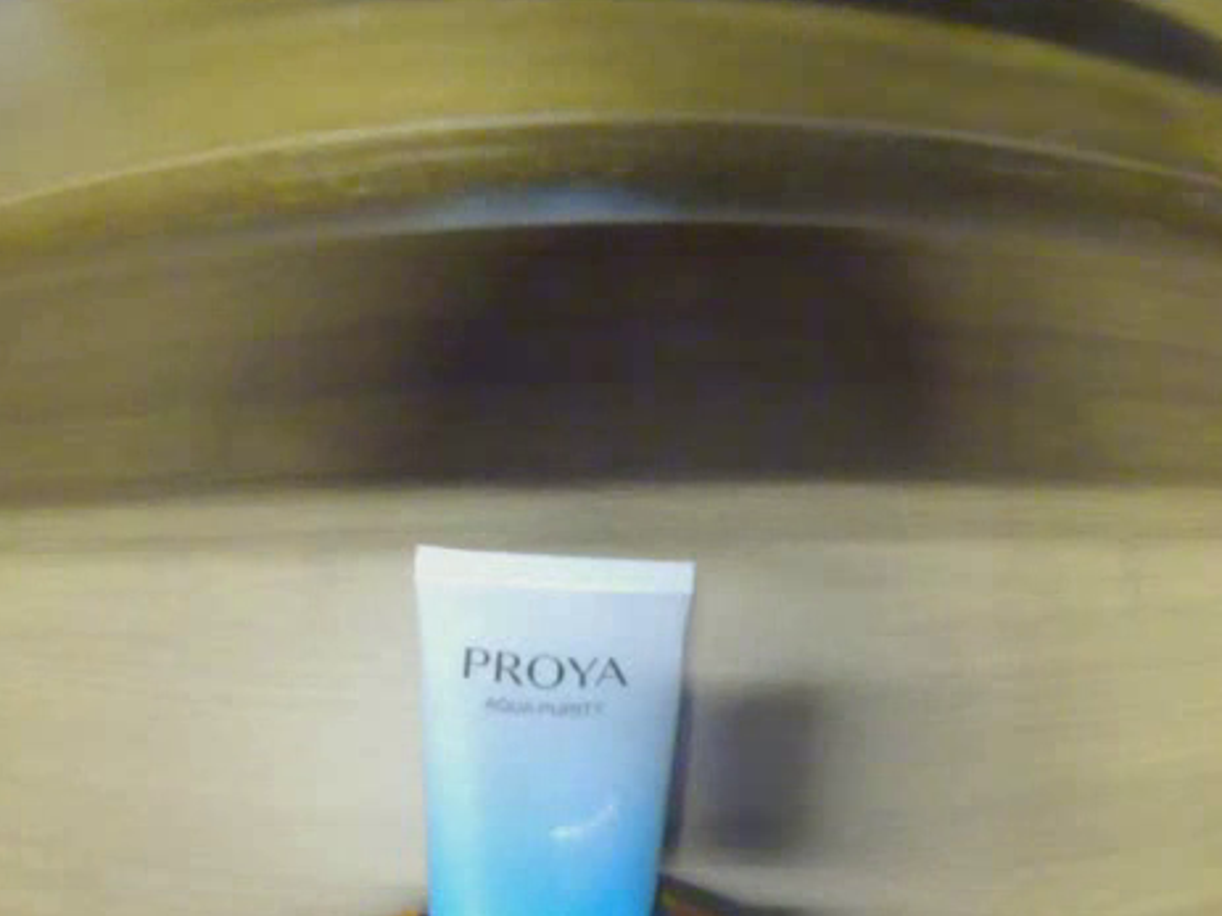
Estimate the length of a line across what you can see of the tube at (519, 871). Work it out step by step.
Real size: about 3.4 cm
Endpoints: (428, 871), (661, 871)
Size in pixels = 661 - 428 = 233 px
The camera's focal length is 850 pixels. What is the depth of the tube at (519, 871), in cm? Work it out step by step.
Distance from the camera = focal length * real size / size in pixels = 850 * 3.4 / 233 = 12.4 cm
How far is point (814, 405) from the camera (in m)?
0.164
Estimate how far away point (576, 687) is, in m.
0.112
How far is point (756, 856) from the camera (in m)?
0.144
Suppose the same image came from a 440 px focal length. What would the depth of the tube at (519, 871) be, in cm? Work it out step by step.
Distance from the camera = focal length * real size / size in pixels = 440 * 3.4 / 233 = 6.4 cm
